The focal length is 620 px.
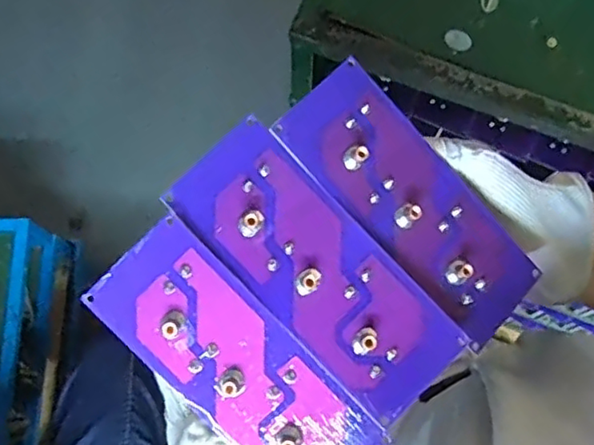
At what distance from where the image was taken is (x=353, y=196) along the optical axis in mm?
272

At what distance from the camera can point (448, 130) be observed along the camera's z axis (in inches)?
21.01

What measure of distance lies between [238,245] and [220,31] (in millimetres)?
1533

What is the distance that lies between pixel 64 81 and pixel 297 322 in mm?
1651

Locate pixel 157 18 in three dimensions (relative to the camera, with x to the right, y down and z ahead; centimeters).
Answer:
(-38.5, -56.2, 169.9)

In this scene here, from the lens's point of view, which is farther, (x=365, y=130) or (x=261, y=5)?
(x=261, y=5)

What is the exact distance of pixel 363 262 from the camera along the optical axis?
0.878 feet

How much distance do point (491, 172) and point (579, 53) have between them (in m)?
0.251

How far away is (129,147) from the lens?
1.630m

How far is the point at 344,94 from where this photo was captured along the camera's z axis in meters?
0.279

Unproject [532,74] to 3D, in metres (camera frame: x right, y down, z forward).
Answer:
(0.184, -0.116, 0.480)

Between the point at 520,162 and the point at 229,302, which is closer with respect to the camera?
the point at 229,302

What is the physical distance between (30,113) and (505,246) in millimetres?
1651

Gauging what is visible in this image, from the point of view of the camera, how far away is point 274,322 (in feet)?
0.860

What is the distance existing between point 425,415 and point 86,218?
1176mm

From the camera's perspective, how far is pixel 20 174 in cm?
146.5

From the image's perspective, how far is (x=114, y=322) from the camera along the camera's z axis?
0.263 meters

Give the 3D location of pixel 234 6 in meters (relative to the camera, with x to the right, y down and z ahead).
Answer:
(-0.167, -0.584, 1.662)

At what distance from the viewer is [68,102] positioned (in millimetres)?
1707

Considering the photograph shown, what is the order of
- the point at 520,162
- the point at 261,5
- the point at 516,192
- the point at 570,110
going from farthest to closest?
the point at 261,5 → the point at 520,162 → the point at 570,110 → the point at 516,192

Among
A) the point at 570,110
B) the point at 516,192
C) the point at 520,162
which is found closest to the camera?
the point at 516,192

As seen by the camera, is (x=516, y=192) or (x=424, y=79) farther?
(x=424, y=79)

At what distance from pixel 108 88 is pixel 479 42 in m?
1.412
